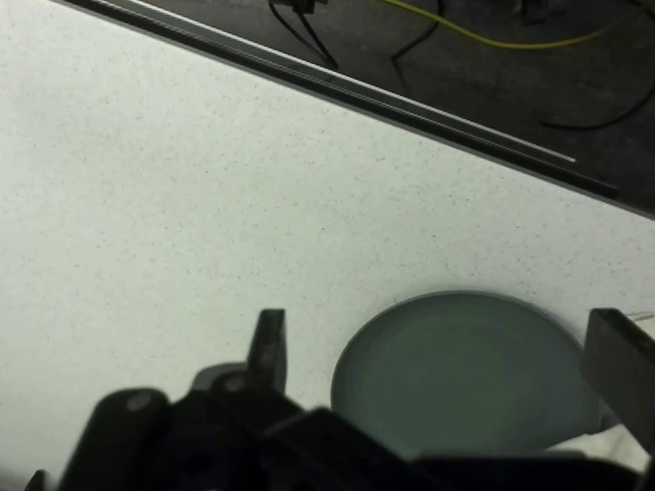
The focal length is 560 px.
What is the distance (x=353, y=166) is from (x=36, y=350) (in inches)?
17.22

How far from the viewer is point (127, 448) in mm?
94

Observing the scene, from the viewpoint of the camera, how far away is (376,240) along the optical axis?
1.721 feet

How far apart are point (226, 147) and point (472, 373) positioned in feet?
1.07

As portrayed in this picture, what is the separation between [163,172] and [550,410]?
448 mm

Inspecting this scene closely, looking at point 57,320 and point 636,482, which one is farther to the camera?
point 57,320

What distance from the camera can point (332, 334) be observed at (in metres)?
0.57

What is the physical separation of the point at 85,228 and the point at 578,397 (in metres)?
0.53

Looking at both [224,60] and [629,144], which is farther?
[629,144]

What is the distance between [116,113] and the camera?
524mm

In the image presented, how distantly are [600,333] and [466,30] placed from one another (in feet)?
3.94

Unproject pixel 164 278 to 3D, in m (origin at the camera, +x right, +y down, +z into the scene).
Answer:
(-0.171, 0.035, 0.581)

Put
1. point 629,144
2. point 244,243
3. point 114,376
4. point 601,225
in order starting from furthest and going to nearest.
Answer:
1. point 629,144
2. point 114,376
3. point 244,243
4. point 601,225

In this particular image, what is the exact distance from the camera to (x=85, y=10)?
0.50 meters

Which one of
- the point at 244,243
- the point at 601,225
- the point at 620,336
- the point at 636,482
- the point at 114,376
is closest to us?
the point at 636,482

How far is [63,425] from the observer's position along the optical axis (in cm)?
68.5

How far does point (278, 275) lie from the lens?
1.825 feet

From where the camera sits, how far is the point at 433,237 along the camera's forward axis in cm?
51.4

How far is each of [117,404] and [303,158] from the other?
1.374ft

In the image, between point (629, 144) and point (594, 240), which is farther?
point (629, 144)

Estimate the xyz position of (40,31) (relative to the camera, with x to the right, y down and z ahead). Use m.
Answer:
(-0.261, -0.195, 0.509)

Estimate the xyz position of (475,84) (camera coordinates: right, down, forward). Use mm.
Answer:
(333, -362, 1256)

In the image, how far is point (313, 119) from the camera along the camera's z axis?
49.4 centimetres
